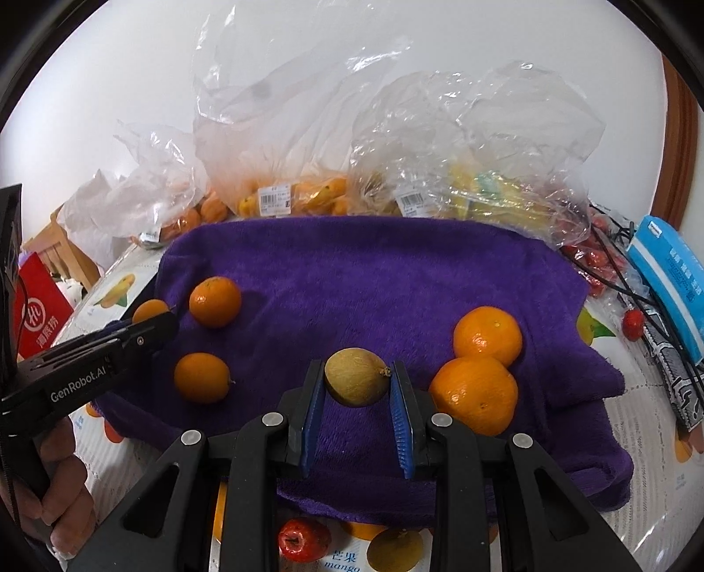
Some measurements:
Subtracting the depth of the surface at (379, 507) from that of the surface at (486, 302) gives 10.7 cm.
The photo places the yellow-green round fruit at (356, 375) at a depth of 10.2 cm.
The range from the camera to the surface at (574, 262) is 18.2 cm.
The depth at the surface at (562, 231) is 16.7 cm.
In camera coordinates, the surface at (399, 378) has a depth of 10.0 cm.
